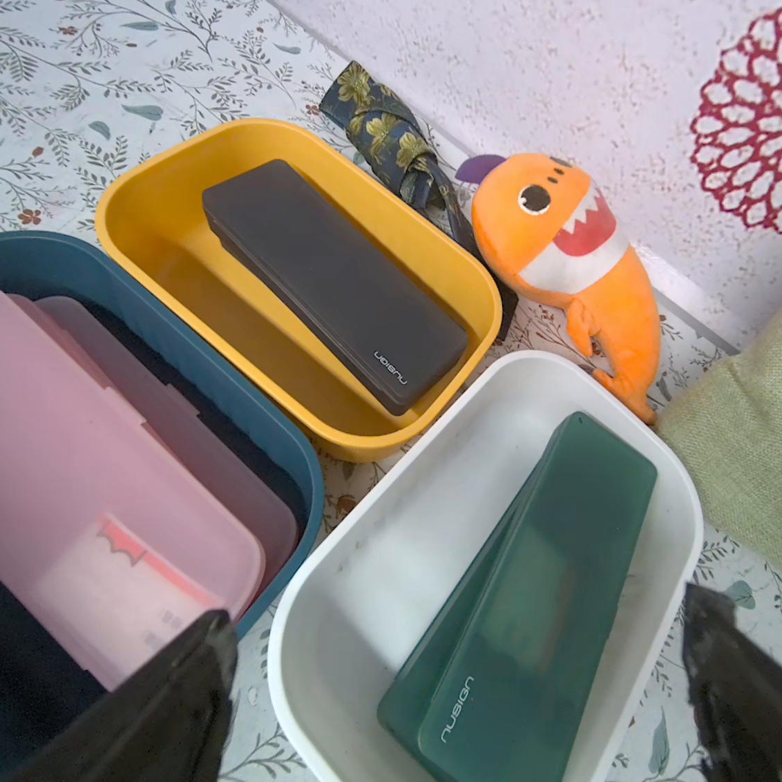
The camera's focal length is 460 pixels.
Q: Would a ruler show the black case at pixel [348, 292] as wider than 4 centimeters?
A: yep
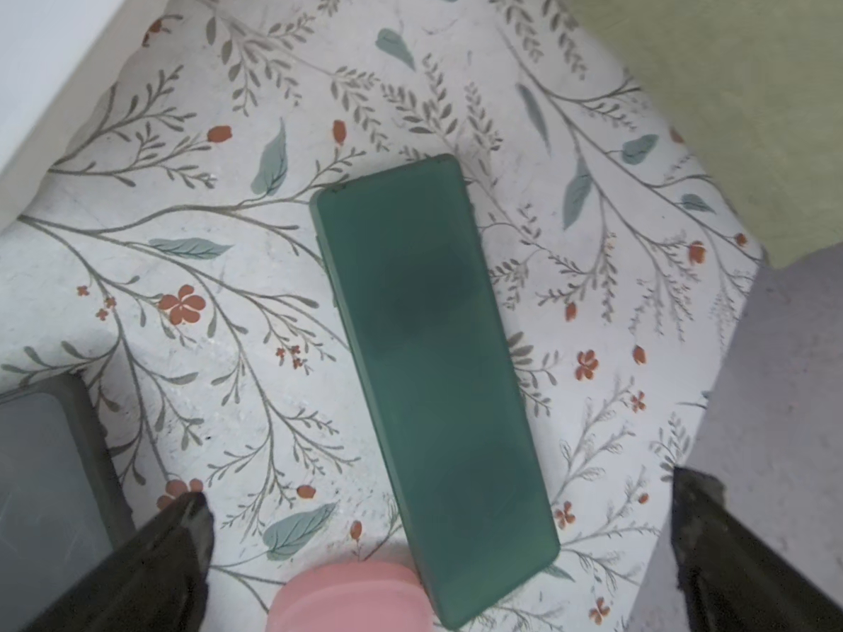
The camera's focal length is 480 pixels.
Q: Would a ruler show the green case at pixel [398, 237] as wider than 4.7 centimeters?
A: yep
